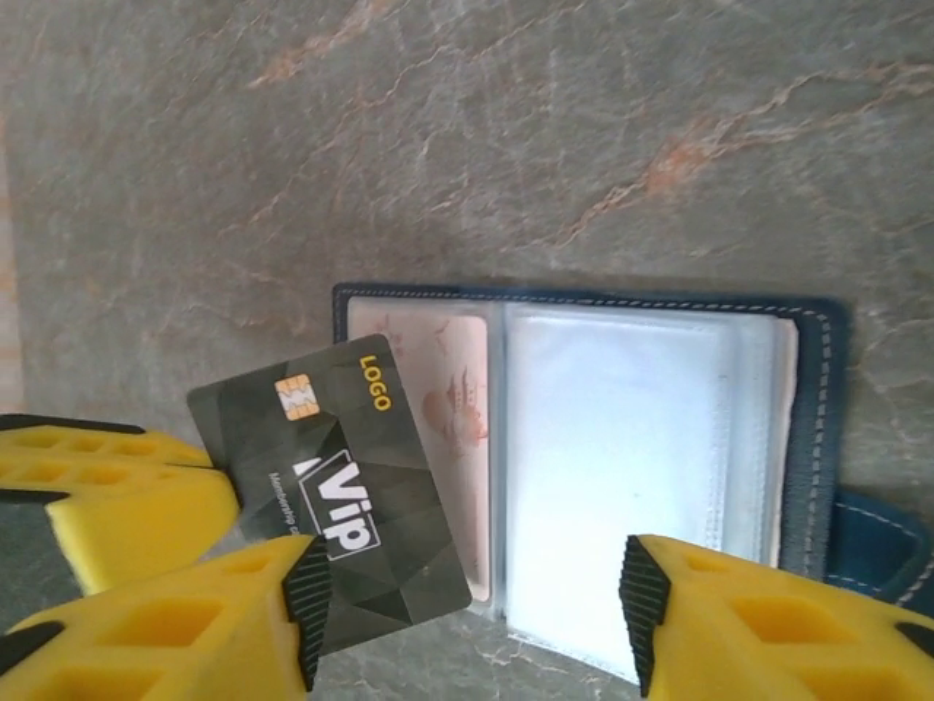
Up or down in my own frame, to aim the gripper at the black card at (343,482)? down
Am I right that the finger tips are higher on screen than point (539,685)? yes
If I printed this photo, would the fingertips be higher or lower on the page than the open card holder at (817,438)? lower
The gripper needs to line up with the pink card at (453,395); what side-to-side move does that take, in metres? 0.006 metres left
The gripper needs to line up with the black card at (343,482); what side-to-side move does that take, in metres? 0.036 metres left
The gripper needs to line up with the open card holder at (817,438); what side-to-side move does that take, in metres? 0.071 metres right
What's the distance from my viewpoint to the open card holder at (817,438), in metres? 0.116 metres
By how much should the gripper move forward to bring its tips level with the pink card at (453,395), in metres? 0.078 metres
